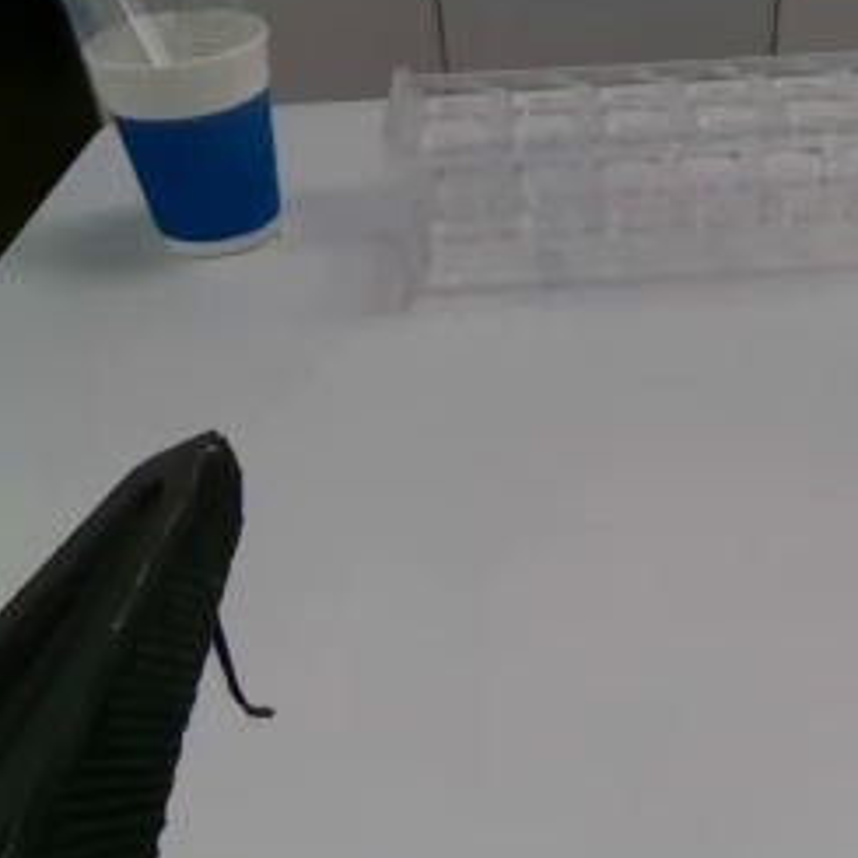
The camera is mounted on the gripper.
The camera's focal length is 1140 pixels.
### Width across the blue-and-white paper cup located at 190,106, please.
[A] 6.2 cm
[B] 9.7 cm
A

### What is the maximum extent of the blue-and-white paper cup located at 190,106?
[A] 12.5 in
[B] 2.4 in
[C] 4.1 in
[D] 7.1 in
C

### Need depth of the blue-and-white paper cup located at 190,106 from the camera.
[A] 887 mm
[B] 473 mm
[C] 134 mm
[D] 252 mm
B

